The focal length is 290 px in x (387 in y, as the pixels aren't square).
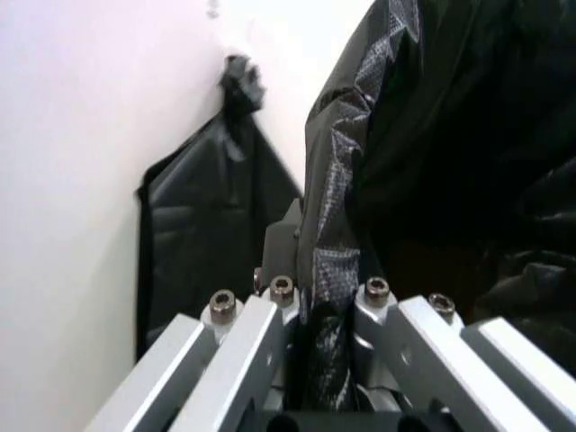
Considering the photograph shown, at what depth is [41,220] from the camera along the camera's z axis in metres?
0.340

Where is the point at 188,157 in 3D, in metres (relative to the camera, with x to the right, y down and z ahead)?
(-0.137, -0.064, 0.412)

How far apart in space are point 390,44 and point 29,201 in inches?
15.80

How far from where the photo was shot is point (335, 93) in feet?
0.383

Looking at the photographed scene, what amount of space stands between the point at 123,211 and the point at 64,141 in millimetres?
92

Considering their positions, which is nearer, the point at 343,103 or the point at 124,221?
the point at 343,103

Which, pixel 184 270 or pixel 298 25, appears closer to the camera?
pixel 184 270

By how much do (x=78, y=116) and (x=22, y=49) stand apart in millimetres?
69

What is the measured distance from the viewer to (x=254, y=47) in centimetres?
52.5

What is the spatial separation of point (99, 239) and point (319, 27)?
1.718 feet

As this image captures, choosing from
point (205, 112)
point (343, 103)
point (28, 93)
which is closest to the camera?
point (343, 103)

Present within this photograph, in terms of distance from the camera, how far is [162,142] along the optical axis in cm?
42.8

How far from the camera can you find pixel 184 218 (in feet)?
1.338

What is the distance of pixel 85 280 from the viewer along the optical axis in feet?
1.224

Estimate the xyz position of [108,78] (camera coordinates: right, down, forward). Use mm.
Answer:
(-231, -136, 377)

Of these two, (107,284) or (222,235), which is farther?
(222,235)

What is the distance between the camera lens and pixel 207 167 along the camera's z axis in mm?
434

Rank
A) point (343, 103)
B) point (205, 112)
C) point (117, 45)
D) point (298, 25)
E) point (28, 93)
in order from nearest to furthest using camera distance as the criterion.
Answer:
point (343, 103) < point (28, 93) < point (117, 45) < point (205, 112) < point (298, 25)

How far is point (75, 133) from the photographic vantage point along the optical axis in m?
0.357

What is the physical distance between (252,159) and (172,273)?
7.44 inches

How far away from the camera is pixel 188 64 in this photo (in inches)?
17.61

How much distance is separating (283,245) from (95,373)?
40.2 cm

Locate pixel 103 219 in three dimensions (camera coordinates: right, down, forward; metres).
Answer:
(-0.241, 0.001, 0.383)
